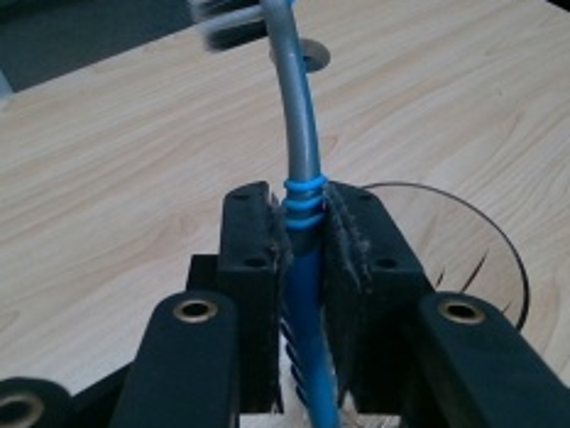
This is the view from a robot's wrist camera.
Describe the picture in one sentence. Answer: A black gripper holds a blue and grey toothbrush upright between its jaws above a light wood-grain table.
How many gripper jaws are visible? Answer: Two jaws
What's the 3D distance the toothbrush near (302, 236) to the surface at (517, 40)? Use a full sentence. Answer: The straight-line distance between the toothbrush near (302, 236) and the surface at (517, 40) is 44.7cm.
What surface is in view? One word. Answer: Table
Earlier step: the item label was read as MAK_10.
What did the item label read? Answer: The item label read MAK_10.
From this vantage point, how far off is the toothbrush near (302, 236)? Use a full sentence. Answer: From the look of it, the toothbrush near (302, 236) is 9.9cm from the camera.
